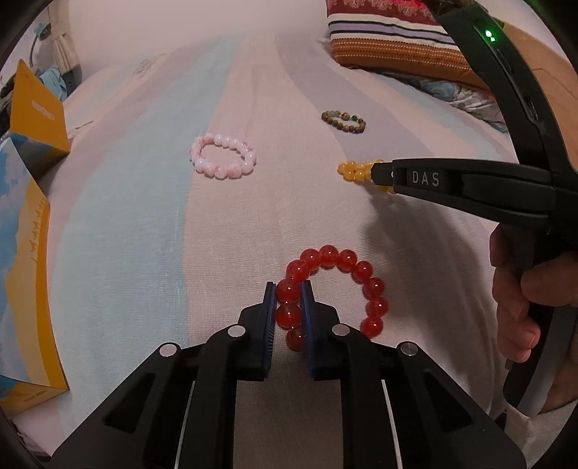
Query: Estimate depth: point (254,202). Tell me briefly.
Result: The depth at point (254,202) is 0.170 m.
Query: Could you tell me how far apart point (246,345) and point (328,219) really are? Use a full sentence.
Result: The actual distance between point (246,345) and point (328,219) is close to 0.118 m.
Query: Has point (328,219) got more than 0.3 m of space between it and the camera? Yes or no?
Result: no
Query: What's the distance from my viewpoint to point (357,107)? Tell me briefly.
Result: Point (357,107) appears at a camera distance of 0.317 m.
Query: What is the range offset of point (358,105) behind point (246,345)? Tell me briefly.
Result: The range offset of point (358,105) beyond point (246,345) is 0.254 m.
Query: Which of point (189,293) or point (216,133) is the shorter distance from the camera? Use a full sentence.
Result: Looking at point (189,293) and point (216,133), what sits nearer the lens is point (189,293).
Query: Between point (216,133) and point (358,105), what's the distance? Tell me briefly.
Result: From point (216,133) to point (358,105) it is 0.252 m.
